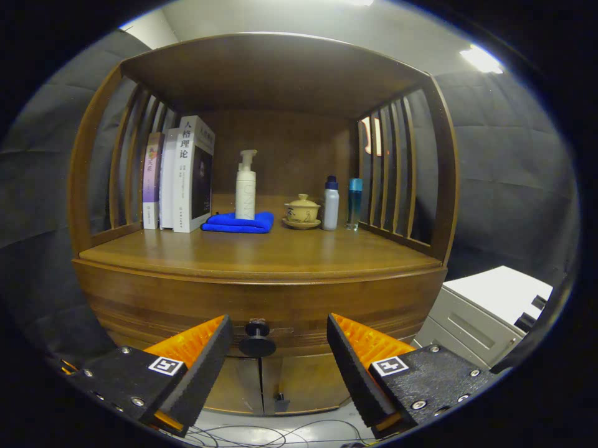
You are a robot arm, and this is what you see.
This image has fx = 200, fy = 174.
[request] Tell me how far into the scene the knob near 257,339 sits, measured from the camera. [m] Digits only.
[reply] 0.169
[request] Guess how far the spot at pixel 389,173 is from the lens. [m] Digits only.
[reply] 0.414
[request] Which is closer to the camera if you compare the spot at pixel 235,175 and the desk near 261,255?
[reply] desk near 261,255
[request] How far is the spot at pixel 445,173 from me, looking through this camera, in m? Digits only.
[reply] 0.247
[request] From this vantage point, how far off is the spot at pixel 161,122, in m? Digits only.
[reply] 0.341
